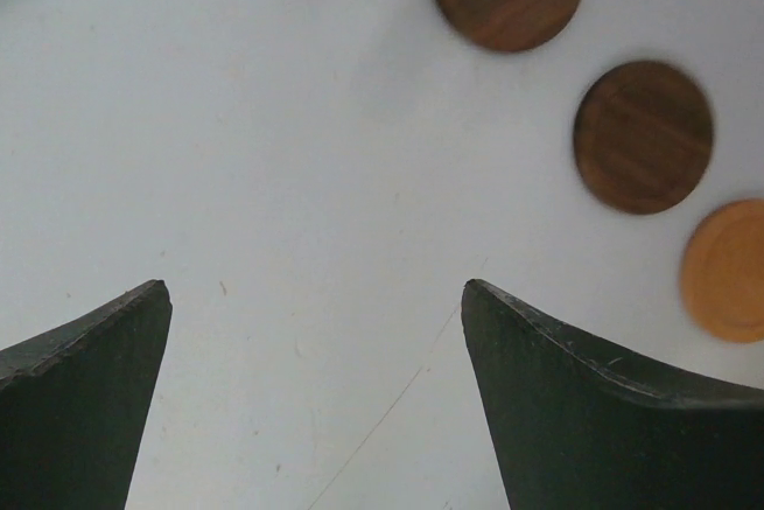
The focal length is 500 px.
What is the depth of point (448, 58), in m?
0.28
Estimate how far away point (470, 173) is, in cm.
28.3
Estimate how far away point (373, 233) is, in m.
0.28
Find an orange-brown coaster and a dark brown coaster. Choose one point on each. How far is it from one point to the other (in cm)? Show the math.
Orange-brown coaster: pixel (743, 270), depth ≈ 30.8 cm
Dark brown coaster: pixel (644, 125), depth ≈ 29.0 cm
Difference across the image ≈ 11.4 cm
Depth difference = 30.8 − 29.0 = 1.8 cm
Distance = √(difference across the image² + depth difference²) = √(11.4² + 1.8²) = 11.5 cm
